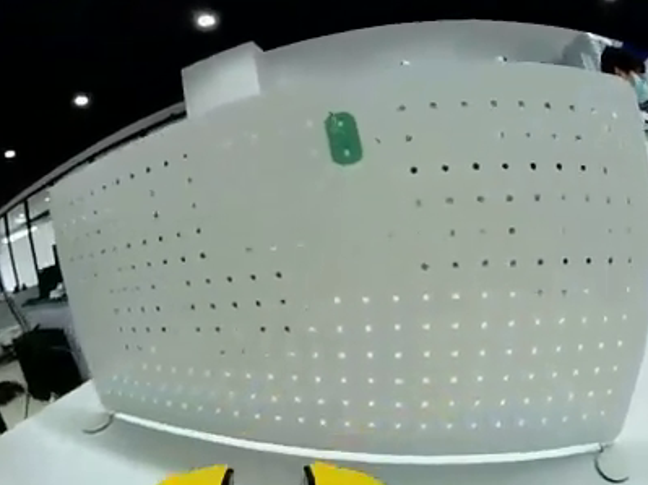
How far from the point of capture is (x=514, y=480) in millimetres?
235

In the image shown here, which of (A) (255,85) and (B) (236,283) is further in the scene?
(A) (255,85)

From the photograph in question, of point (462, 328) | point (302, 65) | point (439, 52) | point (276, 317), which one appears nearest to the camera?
point (462, 328)

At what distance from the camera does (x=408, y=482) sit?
265 mm

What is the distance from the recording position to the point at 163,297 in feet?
1.132

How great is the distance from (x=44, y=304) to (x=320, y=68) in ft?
9.502

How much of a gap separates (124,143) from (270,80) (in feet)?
7.283

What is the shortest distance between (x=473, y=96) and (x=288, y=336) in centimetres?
27.1

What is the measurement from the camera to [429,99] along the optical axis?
25.4cm

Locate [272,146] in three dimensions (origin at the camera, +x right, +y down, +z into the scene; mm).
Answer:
(-43, -85, 292)

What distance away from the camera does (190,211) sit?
32.1 cm

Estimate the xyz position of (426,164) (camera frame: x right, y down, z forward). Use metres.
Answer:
(0.082, -0.064, 0.263)

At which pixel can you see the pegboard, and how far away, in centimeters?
(393, 281), 28.1 centimeters

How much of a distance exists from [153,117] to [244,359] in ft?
13.204

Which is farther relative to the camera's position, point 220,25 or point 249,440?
point 220,25

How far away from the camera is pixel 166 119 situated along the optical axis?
346.6cm

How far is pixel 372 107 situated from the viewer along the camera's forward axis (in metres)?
0.266

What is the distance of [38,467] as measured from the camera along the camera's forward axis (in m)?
0.258
